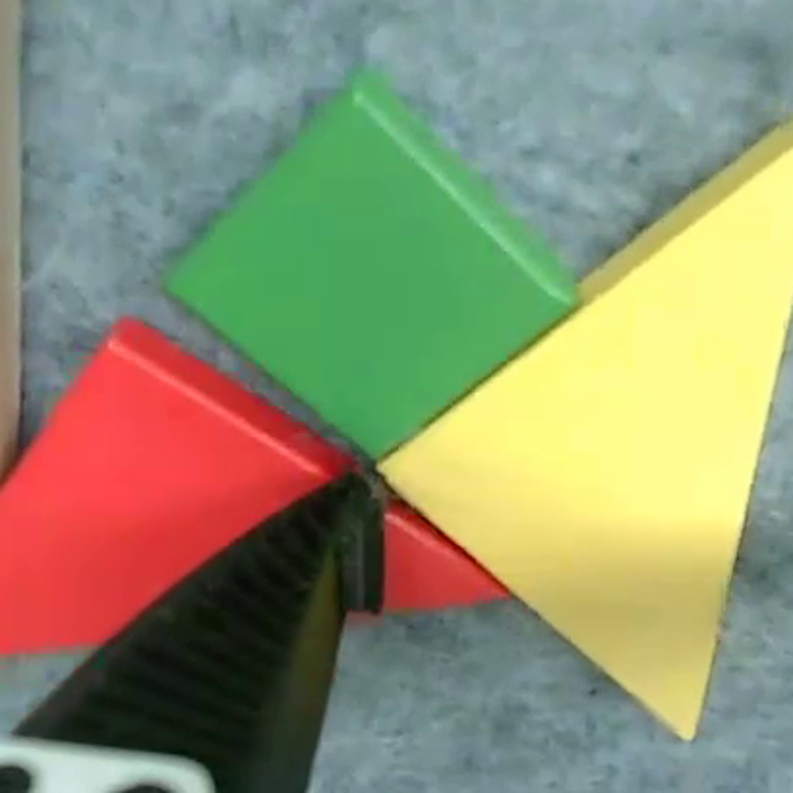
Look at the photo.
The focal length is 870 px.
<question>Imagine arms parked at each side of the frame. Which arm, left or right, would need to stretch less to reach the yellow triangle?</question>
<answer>Right.</answer>
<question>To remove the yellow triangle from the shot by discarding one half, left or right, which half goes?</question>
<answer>Right.</answer>
